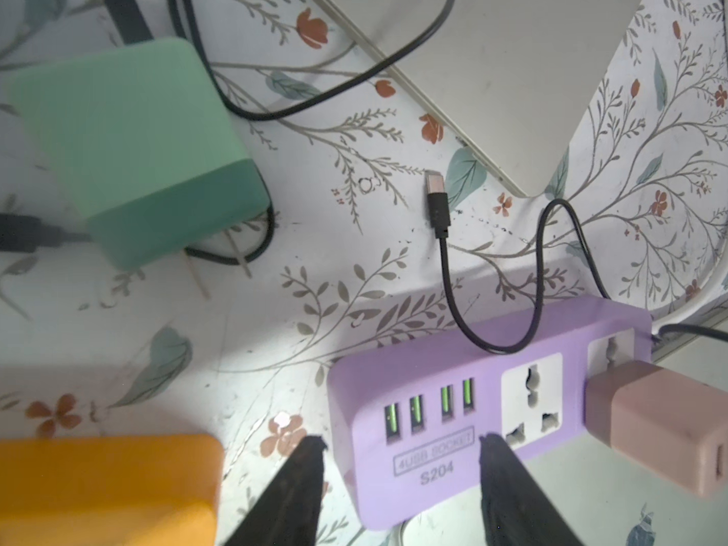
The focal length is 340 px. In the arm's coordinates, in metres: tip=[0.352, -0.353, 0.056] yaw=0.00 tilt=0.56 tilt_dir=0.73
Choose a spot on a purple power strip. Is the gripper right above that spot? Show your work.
Purple power strip: pixel (404, 473)
Spot straight below the gripper: (386, 417)
Error right in the image ~ 0.005 m
Error up in the image ~ -0.019 m
Image right, in the arm's axes = (cos(yaw), sin(yaw)) = (cos(0.00), sin(0.00)) = (1.000, 0.000)
Image up, in the arm's axes = (-sin(yaw), cos(yaw)) = (0.000, 1.000)
Move = error right * image right + error up * image up = 0.005 * (1.000, 0.000) + (-0.019) * (0.000, 1.000) = (0.005, -0.019) m
New position = tip + move = (0.352, -0.353) + (0.005, -0.019) = (0.357, -0.372) m
Length of the move = sqrt(0.005**2 + (-0.019)**2) = 0.01965 m
Lined up (within 0.02 m)? 0.01965 < 0.02, so yes
